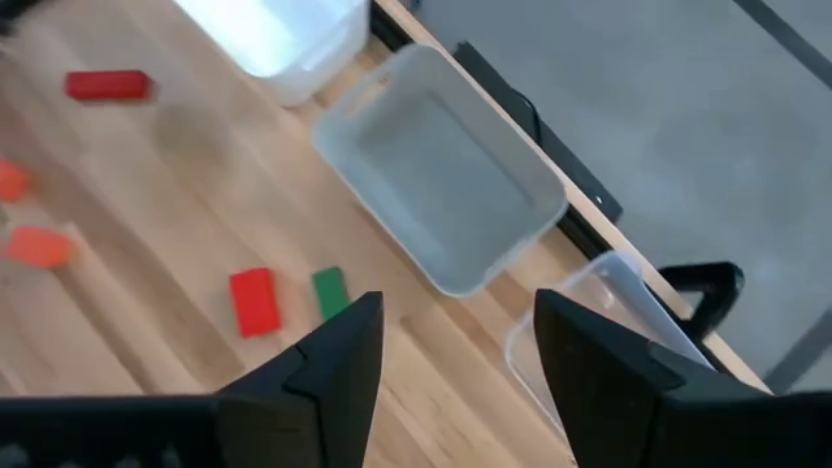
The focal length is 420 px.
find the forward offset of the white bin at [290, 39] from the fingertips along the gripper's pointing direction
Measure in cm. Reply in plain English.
Moving straight along its axis, the tool tip reaches the level of the white bin at [290, 39] after 40.8 cm.
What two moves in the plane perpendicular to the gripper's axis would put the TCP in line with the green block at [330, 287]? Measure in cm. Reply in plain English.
To center the green block at [330, 287] on the tool axis, the gripper moves 10.1 cm to the left and 13.3 cm down.
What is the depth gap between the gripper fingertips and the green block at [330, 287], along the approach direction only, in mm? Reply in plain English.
The forward distance from the fingertips along the gripper's pointing direction to the green block at [330, 287] is 262 mm.
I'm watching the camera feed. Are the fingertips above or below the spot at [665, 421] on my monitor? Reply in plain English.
The fingertips appear above the spot at [665, 421] in the photo.
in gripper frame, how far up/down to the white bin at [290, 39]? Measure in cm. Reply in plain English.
The gripper's vertical error to the white bin at [290, 39], expressed in its own frame, is 9.5 cm up.
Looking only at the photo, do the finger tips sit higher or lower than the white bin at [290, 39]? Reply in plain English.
The finger tips are lower in the photo.
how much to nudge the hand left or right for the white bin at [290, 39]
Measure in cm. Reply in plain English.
The side offset from the fingertips to the white bin at [290, 39] works out to 15.9 cm to the left.
